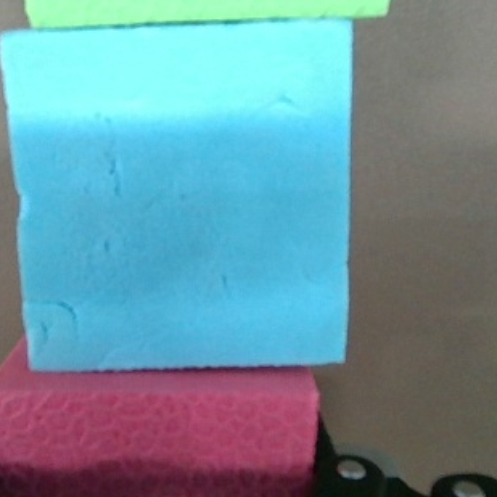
Q1. Tell me how wide the light blue block at <180, 153> is.
A1. About 0.055 meters across.

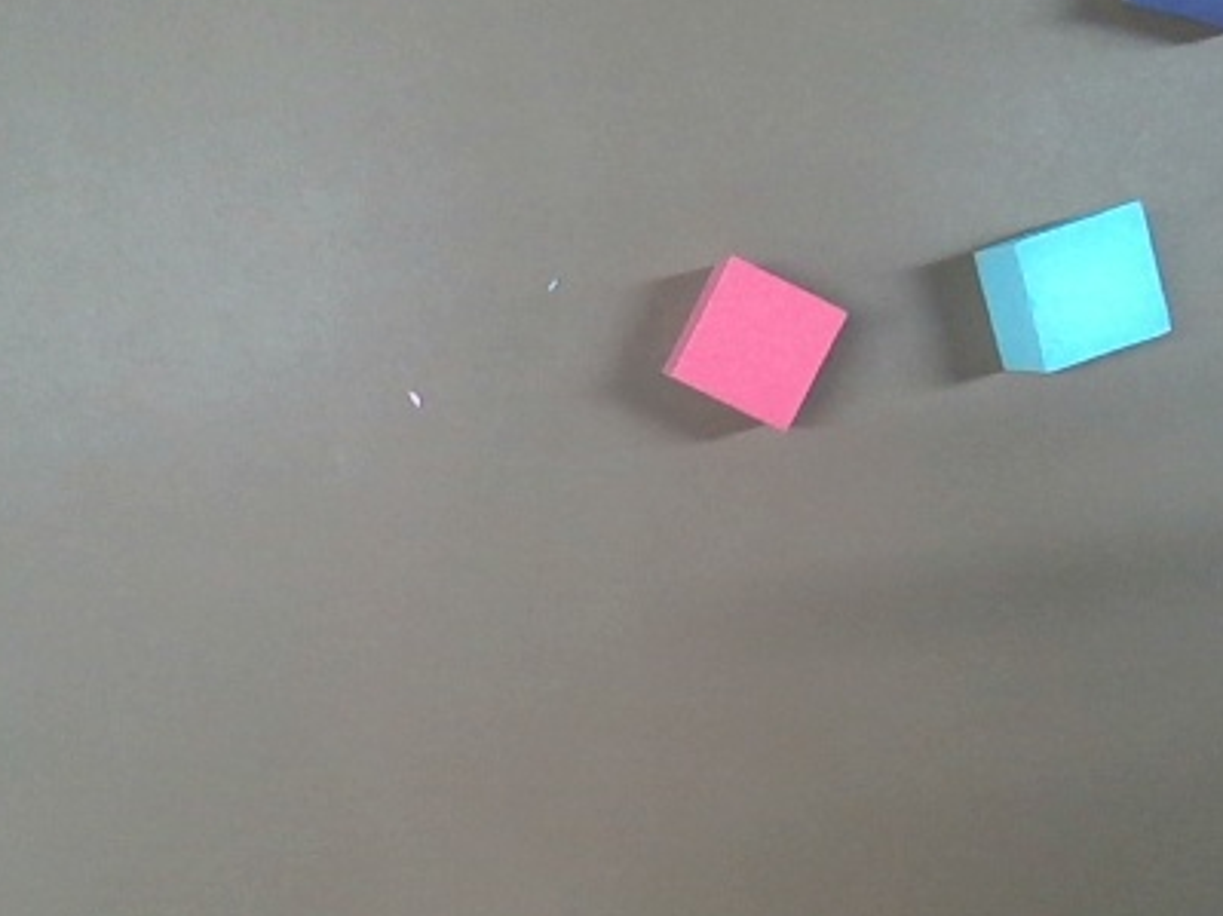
Q2. Tell me how wide the red block at <755, 341> is.
A2. About 0.062 meters across.

